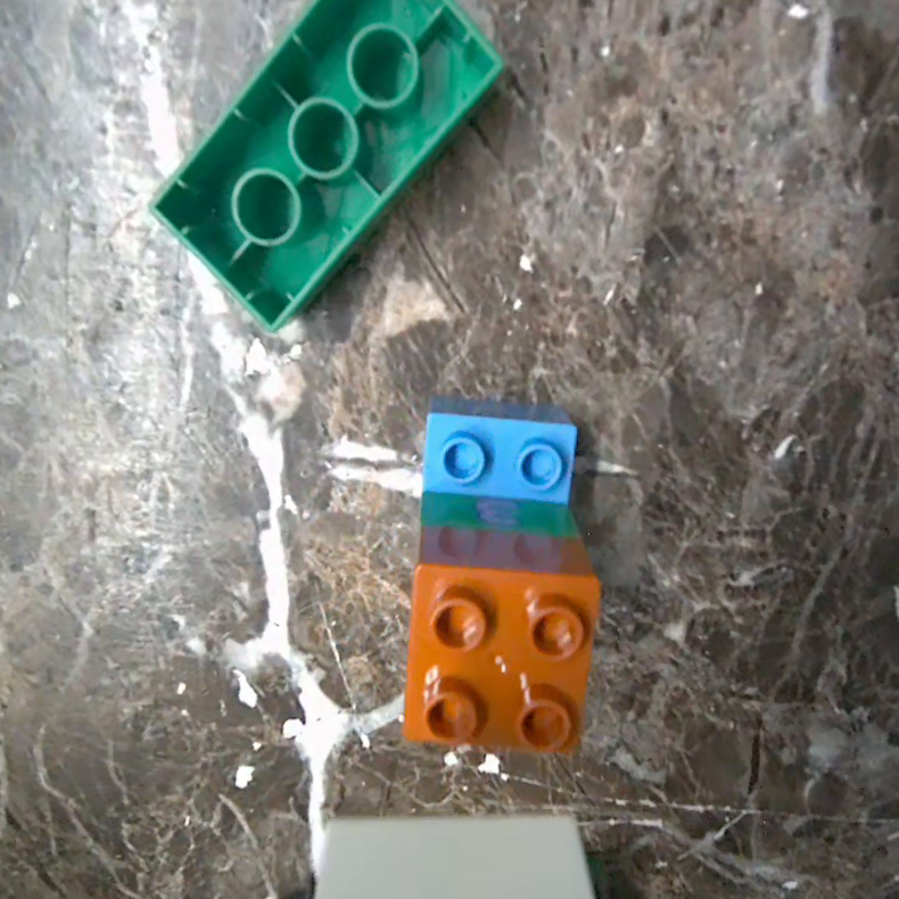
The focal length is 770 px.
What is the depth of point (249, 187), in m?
0.145
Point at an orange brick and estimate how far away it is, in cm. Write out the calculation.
Pixel: (499, 626)
Endpoints: (411, 635), (591, 650)
Span in the image = sqrt((591 - 411)^2 + (650 - 635)^2) = 181 px
Real span: about 3.0 cm
Distance = focal length * real span / span in the image = 770 * 3.0 / 181 = 12.8 cm
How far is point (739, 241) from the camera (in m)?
0.168
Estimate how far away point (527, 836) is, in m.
0.090
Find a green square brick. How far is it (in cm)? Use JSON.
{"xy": [385, 67], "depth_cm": 14.2}
